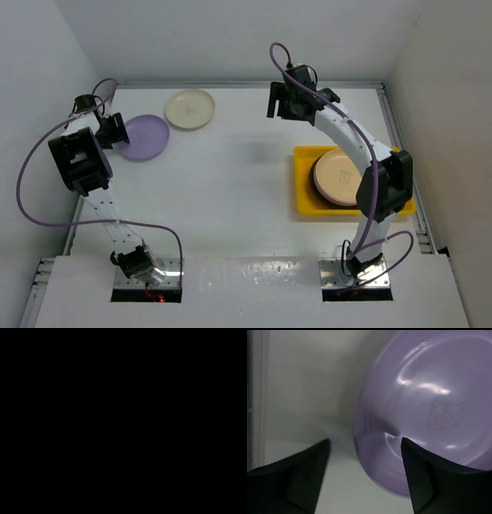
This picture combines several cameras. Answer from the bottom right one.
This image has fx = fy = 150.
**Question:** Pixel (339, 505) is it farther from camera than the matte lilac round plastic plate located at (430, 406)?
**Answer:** yes

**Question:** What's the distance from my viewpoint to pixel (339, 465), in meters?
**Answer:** Approximately 0.162 meters.

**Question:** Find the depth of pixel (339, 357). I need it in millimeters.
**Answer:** Pixel (339, 357) sits about 118 millimeters away.

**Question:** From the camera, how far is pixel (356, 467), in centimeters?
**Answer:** It's 16.7 centimeters away.

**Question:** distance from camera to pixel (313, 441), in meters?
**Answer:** The depth is 0.146 meters.

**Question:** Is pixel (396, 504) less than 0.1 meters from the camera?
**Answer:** no

